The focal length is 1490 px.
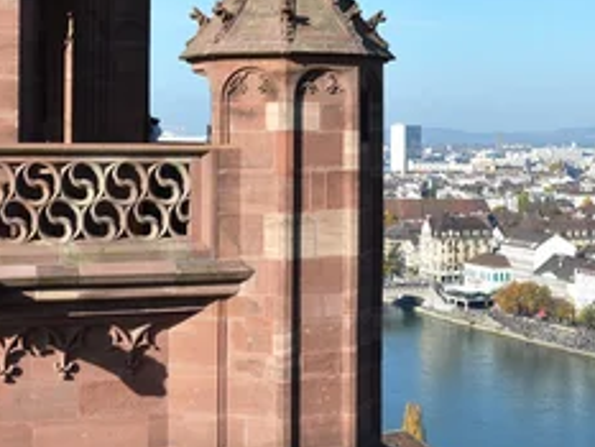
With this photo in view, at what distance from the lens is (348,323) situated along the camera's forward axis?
809cm

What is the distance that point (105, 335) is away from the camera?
821cm

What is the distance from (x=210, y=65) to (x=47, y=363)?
1.81 meters

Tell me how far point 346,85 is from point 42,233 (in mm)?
1769

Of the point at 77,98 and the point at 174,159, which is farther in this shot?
the point at 77,98

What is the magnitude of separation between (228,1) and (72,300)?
179cm

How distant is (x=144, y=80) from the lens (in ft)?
33.2

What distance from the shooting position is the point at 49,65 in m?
10.0

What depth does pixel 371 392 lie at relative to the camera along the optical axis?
831 cm

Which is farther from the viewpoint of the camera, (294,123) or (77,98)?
(77,98)

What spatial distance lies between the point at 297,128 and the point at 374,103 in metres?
0.59

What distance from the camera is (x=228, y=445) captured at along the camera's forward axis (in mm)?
8173

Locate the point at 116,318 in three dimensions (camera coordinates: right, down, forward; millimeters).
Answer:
(-960, 499, 8113)

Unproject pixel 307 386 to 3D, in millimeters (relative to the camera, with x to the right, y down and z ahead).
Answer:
(59, 867, 8026)

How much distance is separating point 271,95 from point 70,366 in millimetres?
1816

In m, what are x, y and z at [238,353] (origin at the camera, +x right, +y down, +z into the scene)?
(-0.31, 0.70, 8.14)

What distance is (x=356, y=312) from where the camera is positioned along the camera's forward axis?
812 cm

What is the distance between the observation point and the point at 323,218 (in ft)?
26.4

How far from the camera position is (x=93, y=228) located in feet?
26.1

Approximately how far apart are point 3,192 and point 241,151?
1.24m
